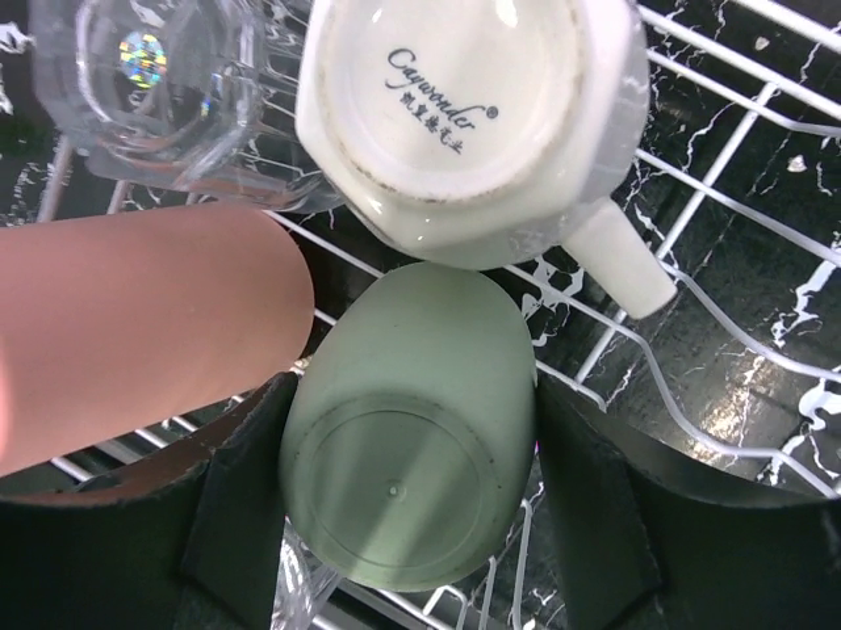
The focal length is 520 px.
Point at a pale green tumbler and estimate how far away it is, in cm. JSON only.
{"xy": [408, 449], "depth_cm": 10.7}
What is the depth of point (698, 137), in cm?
20.5
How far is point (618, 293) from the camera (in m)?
0.138
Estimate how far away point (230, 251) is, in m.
0.187
